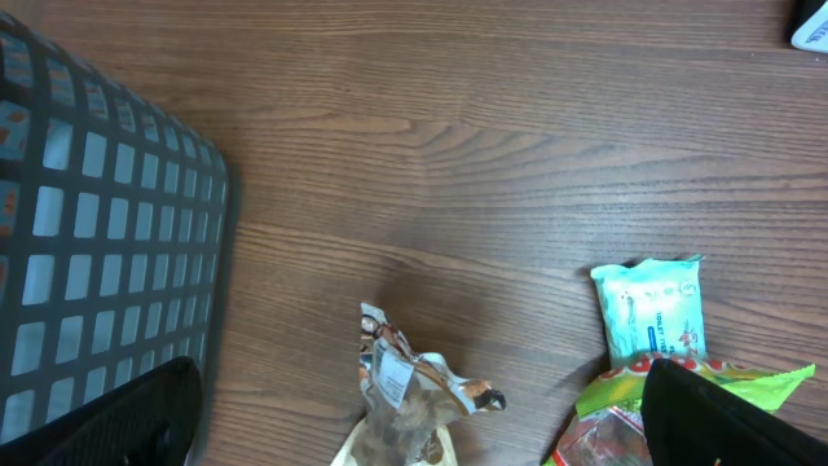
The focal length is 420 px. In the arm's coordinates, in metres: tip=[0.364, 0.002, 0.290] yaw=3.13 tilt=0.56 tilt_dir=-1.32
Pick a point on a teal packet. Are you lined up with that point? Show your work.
Teal packet: at (648, 291)
Where the gripper would land: (466, 298)
Gap right in the image ~ 0.143 m
Gap up in the image ~ 0.011 m
Image right, in the arm's axes = (cos(yaw), sin(yaw)) = (cos(3.13), sin(3.13)) = (-1.000, 0.012)
Image up, in the arm's axes = (-sin(yaw), cos(yaw)) = (-0.012, -1.000)
Move = gap right * image right + gap up * image up = 0.143 * (-1.000, 0.012) + 0.011 * (-0.012, -1.000) = (-0.143, -0.009) m
New position = tip + move = (0.364, 0.002) + (-0.143, -0.009) = (0.221, -0.007) m
Length of the move = sqrt((-0.143)**2 + (-0.009)**2) = 0.143 m
Lined up (within 0.02 m)? 0.143 >= 0.02, so no
